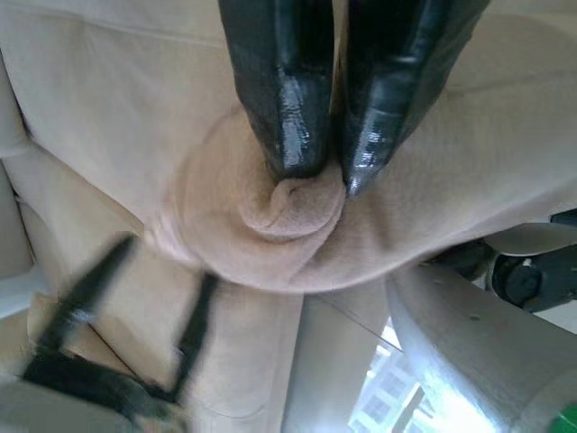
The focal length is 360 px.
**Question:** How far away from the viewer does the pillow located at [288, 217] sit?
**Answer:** 7.6 cm

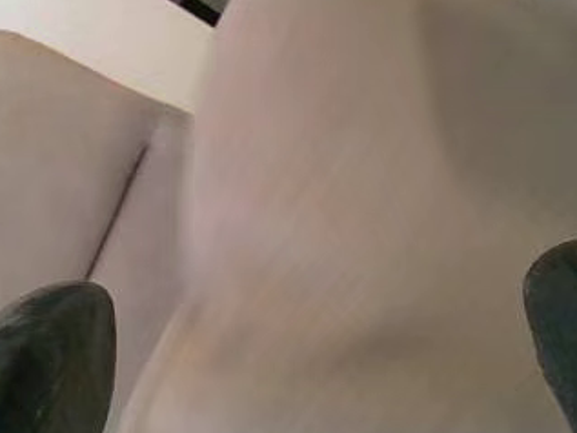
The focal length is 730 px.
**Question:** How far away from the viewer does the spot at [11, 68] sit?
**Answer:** 80.6 cm

